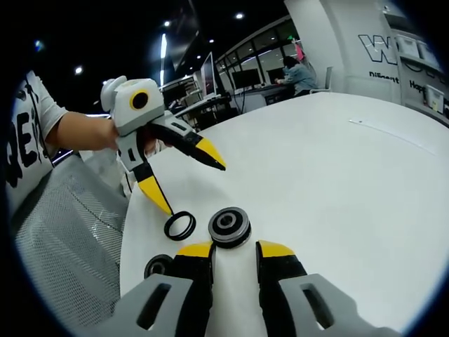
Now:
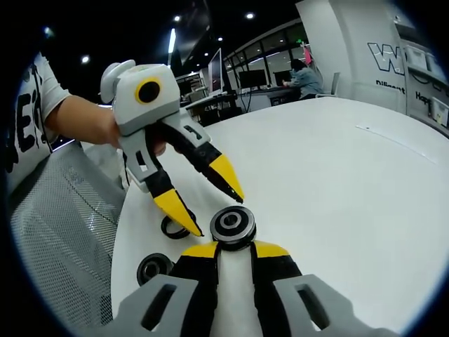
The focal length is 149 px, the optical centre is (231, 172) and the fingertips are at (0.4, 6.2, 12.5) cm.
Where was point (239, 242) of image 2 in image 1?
[234, 241]
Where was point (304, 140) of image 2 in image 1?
[296, 139]
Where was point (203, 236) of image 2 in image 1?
[202, 236]
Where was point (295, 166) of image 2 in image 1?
[287, 164]
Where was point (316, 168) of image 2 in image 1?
[308, 165]
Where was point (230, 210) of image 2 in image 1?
[226, 211]
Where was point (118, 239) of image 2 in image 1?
[124, 245]
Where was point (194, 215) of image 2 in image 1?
[194, 218]
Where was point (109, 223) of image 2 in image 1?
[114, 231]
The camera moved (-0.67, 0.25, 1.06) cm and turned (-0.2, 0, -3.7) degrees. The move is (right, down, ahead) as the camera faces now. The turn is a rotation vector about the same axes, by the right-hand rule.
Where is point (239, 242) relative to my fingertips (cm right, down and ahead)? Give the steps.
In image 1: (234, 241)
Lens distortion: small
Corrected for the turn = (234, 241) rotated by (0.2, 0, 3.7) degrees = (230, 240)
Parallax in x = 230 - 239 = -9 px, too small to triangulate
Depth ≈ 11.3 cm
Right of the camera ≈ 0.7 cm
Down from the camera ≈ 5.9 cm
From the fingertips = (right, down, depth) - fingertips = (0.7, 5.9, 11.3) - (0.4, 6.2, 12.5) = (0.3, -0.3, -1.2) cm
Between the fingers? yes
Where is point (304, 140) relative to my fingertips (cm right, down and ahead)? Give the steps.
In image 1: (296, 139)
Lens distortion: small
Corrected for the turn = (296, 139) rotated by (0.2, 0, 3.7) degrees = (298, 143)
Parallax in x = 298 - 304 = -6 px, too small to triangulate
Depth ≈ 26.9 cm
Right of the camera ≈ 14.6 cm
Down from the camera ≈ -6.3 cm
From the fingertips = (right, down, depth) - fingertips = (14.6, -6.3, 26.9) - (0.4, 6.2, 12.5) = (14.2, -12.5, 14.4) cm
Between the fingers? no
